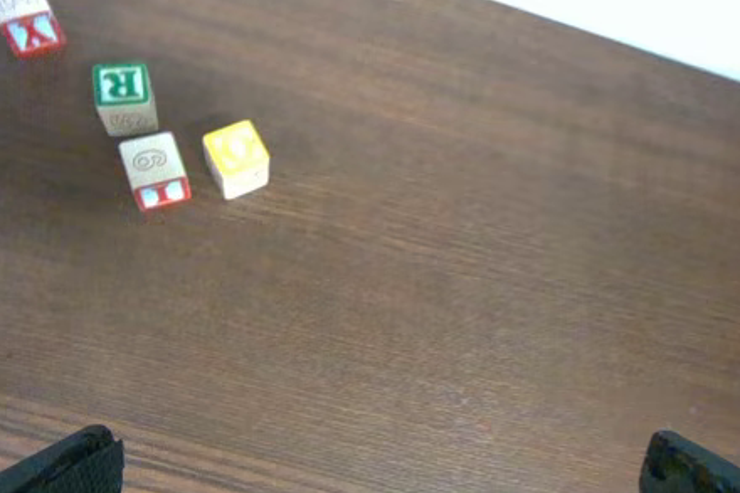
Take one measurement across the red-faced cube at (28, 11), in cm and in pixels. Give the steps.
Physical span ≈ 3.1 cm
Endpoints: (0, 26), (48, 2)
Span in the image = √((48 − 0)² + (26 − 2)²) = 54 px
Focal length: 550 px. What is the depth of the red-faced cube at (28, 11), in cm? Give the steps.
Distance from the camera = focal length × physical span / span in the image = 550 × 3.1 / 54 = 31.6 cm
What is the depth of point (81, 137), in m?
0.337
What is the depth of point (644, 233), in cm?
40.7
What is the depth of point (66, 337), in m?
0.294
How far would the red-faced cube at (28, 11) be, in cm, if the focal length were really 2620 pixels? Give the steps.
Distance from the camera = focal length × physical span / span in the image = 2620 × 3.1 / 54 = 150.4 cm
